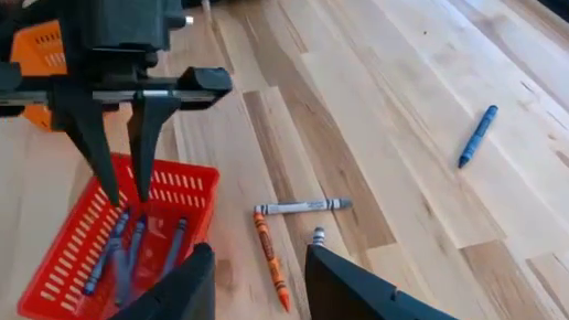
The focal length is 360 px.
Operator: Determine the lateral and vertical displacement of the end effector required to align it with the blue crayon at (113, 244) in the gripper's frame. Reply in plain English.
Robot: To center the blue crayon at (113, 244) on the tool axis, the gripper moves 123 mm to the left and 102 mm down.
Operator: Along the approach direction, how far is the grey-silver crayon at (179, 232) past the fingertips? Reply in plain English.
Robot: The forward distance from the fingertips along the tool axis to the grey-silver crayon at (179, 232) is 205 mm.
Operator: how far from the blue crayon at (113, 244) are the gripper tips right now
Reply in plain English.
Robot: The Euclidean distance from the gripper fingertips to the blue crayon at (113, 244) is 257 mm.
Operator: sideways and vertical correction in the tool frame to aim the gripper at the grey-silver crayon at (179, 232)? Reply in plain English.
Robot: To center the grey-silver crayon at (179, 232) on the tool axis, the gripper moves 60 mm to the left and 90 mm down.
